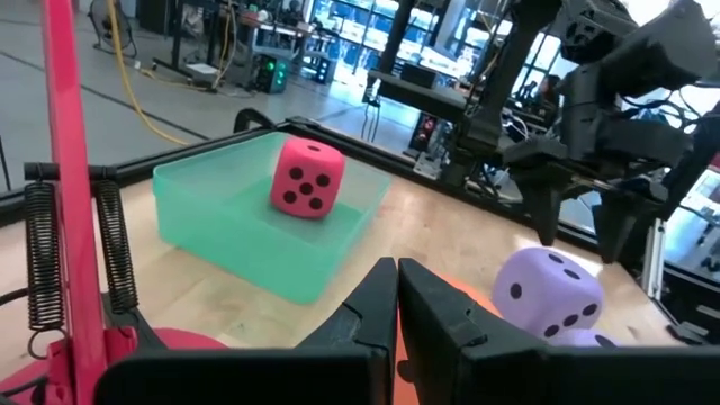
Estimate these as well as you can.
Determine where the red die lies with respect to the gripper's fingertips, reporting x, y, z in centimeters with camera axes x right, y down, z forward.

(-7.2, -7.1, 32.7)

